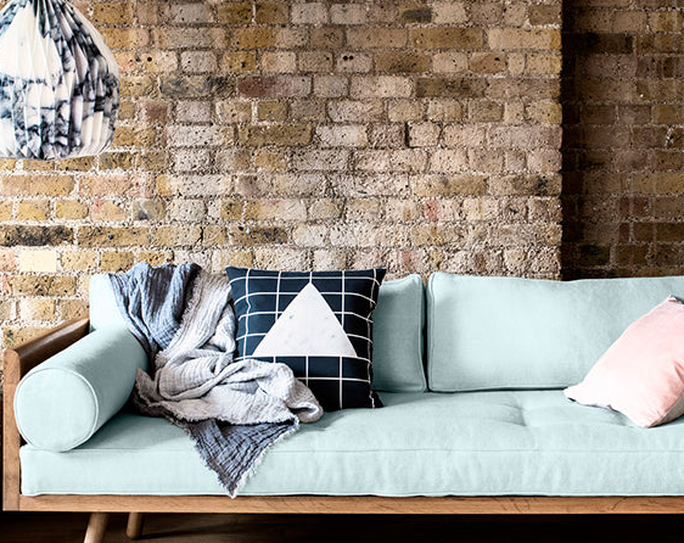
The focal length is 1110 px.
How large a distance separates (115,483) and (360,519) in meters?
1.10

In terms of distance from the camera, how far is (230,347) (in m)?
3.27

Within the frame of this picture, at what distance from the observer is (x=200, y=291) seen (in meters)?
3.43

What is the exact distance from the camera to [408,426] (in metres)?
2.78

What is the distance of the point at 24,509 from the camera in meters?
2.82

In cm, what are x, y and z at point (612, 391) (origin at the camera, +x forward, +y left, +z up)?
(291, -72, -32)

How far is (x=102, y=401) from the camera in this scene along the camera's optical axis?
2816 millimetres

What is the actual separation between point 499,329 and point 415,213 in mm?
632

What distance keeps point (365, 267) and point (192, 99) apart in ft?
2.68

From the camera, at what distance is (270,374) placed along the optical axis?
3039 mm

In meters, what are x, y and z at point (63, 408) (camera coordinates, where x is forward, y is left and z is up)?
(2.76, 0.68, -0.34)

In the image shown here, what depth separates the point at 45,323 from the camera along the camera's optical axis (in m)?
3.89

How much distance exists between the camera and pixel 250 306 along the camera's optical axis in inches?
130

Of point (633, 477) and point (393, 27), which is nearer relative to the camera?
point (633, 477)

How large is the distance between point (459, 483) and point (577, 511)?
303mm

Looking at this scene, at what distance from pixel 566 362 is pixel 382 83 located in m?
1.17

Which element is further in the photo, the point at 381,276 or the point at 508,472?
the point at 381,276

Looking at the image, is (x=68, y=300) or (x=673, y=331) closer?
(x=673, y=331)

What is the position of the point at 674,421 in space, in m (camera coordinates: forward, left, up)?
(2.80, -0.86, -0.39)

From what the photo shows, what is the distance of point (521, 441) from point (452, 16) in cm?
165

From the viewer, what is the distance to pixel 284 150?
3.83 metres
